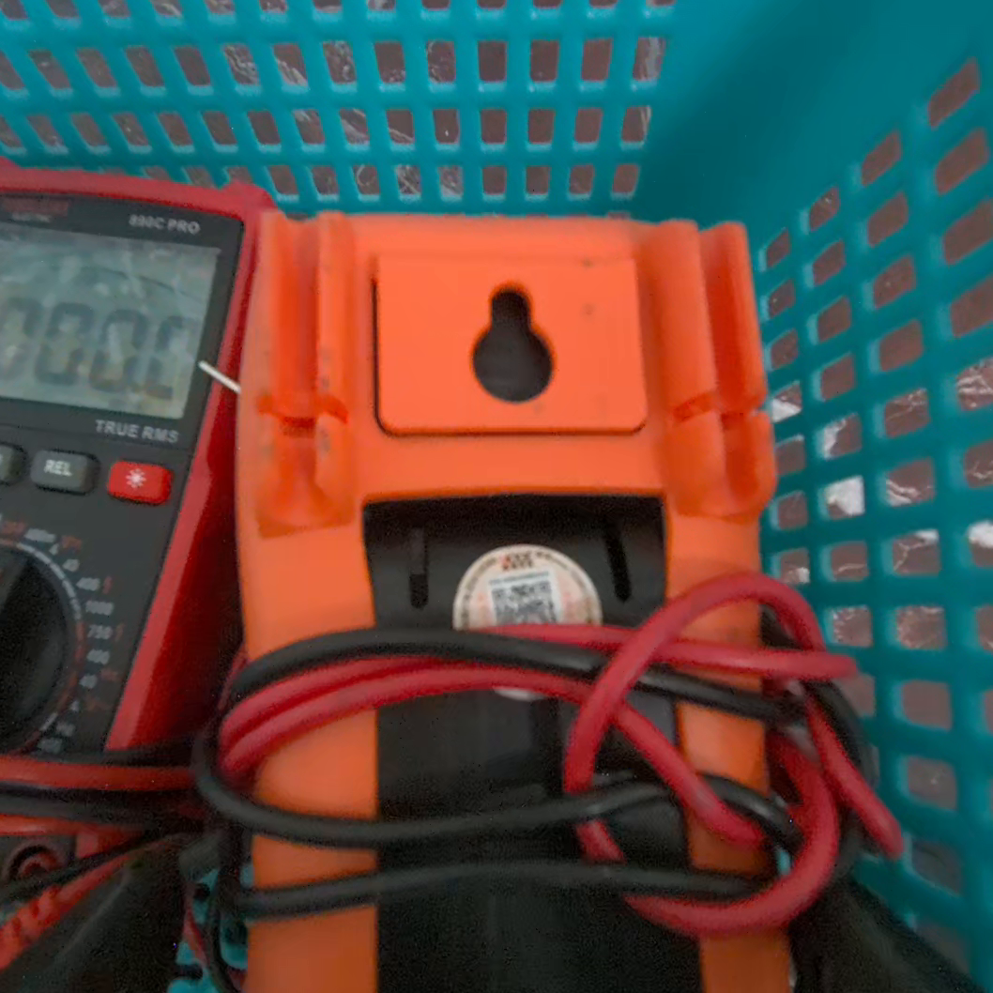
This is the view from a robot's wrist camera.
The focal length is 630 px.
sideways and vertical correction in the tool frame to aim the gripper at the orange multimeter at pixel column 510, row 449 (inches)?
right 0.2 and up 2.2
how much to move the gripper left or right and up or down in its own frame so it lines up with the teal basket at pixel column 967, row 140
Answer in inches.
right 2.9 and up 3.7
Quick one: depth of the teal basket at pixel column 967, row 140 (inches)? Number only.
3.8
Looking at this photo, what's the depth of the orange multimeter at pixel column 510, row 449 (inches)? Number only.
3.5
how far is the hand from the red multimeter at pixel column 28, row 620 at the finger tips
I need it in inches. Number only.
3.9
